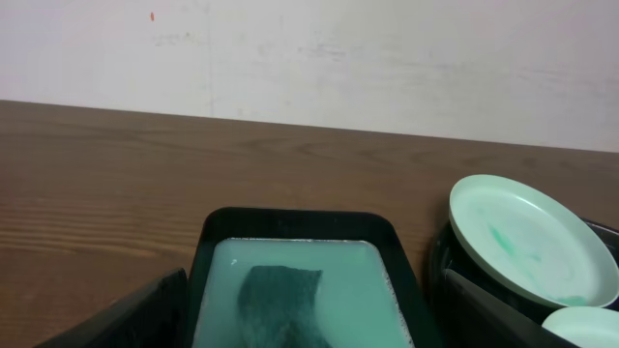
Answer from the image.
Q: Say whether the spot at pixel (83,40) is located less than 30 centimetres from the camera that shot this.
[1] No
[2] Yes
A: 1
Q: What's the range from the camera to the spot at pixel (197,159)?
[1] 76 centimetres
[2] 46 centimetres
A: 2
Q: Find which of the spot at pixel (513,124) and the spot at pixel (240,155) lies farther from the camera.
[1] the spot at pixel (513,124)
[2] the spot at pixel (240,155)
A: 1
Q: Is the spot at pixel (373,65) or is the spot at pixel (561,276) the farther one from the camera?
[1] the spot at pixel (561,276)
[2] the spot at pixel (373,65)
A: 2
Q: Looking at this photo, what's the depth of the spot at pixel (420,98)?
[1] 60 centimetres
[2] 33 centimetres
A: 1
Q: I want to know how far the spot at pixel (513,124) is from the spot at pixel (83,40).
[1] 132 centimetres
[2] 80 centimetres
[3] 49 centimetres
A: 2
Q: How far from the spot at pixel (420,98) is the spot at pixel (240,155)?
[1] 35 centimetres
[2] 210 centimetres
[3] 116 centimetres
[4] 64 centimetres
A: 1
